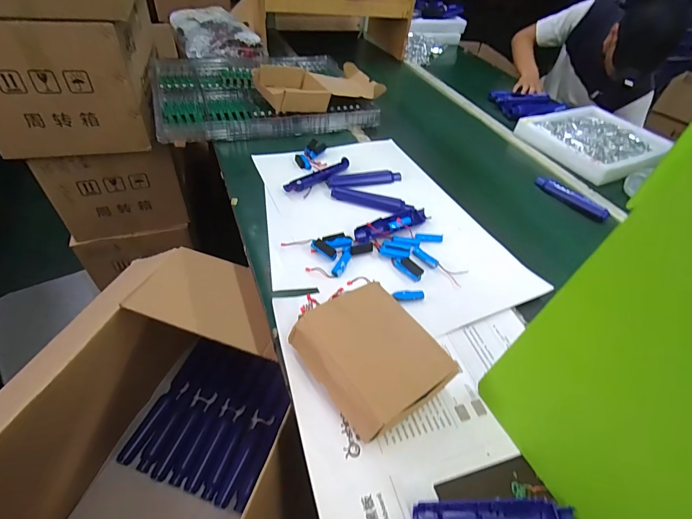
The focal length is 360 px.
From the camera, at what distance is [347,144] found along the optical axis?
0.880 meters

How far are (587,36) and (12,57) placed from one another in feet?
5.320

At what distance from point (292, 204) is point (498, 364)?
0.456 metres

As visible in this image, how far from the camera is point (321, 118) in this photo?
895mm

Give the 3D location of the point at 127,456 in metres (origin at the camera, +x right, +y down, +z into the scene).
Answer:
(-0.441, 0.397, 0.733)

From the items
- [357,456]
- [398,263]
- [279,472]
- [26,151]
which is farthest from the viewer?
[26,151]

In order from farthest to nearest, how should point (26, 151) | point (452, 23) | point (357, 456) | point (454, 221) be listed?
point (452, 23) > point (26, 151) > point (454, 221) > point (357, 456)

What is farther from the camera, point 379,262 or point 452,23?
point 452,23

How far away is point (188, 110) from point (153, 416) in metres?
0.697

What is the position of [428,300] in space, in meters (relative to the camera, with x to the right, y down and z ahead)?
(0.131, 0.066, 0.577)

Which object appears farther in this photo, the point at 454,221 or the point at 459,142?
the point at 459,142

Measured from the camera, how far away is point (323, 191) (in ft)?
2.447

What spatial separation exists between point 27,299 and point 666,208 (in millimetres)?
1679

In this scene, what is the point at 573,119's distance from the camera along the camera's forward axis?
1038mm

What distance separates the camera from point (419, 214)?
70.8 cm

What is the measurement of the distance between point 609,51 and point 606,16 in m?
0.176

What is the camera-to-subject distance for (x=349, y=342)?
450mm

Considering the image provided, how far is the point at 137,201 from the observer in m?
1.105

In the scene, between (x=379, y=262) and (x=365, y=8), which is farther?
(x=365, y=8)

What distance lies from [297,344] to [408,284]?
0.730 feet

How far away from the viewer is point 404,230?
66.5 cm

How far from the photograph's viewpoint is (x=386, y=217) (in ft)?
2.252

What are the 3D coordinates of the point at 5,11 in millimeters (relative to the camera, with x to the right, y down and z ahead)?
(-635, -462, 678)
